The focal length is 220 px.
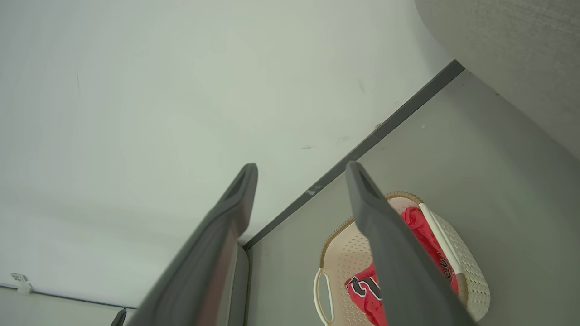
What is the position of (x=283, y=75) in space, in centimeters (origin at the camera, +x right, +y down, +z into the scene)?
(-1.6, -21.5, 56.3)

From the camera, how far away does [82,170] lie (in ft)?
2.615

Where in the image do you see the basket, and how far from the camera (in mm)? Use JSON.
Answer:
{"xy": [349, 253], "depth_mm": 560}

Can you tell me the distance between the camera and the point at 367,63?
54.4cm

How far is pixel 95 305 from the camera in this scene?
1324 mm

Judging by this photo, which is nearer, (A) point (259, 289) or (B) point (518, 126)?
(B) point (518, 126)

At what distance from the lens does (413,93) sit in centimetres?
61.4

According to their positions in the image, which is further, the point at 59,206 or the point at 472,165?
the point at 59,206

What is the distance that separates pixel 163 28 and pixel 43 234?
1420mm

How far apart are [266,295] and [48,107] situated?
3.388 ft

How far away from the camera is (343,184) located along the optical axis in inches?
32.48

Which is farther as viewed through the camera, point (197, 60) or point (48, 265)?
point (48, 265)

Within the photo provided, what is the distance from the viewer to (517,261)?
352mm

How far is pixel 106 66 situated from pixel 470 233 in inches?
35.01

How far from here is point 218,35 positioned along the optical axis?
1.597 ft

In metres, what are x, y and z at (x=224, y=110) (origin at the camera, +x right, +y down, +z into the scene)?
(-0.187, -0.145, 0.636)

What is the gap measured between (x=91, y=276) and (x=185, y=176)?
3.453 ft

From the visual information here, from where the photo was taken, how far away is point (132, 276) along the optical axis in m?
1.306
